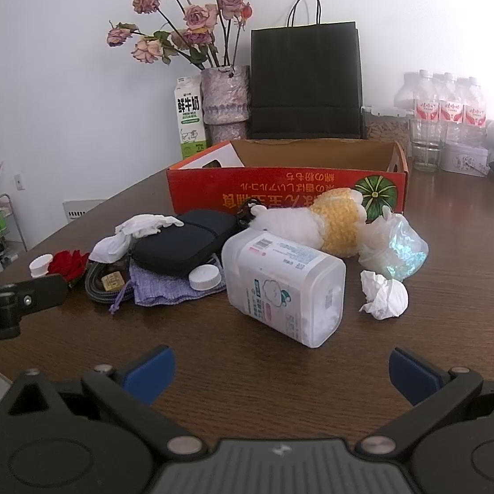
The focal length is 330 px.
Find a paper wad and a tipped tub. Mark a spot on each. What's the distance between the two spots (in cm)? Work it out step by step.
Paper wad: pixel (383, 293), depth ~ 24.6 cm
Tipped tub: pixel (284, 290), depth ~ 21.2 cm
Difference in the image plane ~ 7.7 cm
Depth difference = 24.6 - 21.2 = 3.4 cm
Straight-line distance = sqrt(difference in the image plane**2 + depth difference**2) = sqrt(7.7**2 + 3.4**2) = 8.4 cm
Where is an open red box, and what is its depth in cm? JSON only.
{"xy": [287, 192], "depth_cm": 39.9}
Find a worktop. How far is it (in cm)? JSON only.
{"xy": [481, 305], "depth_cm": 25.6}
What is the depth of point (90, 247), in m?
0.41
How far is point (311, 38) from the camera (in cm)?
59.5
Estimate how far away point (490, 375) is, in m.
0.19
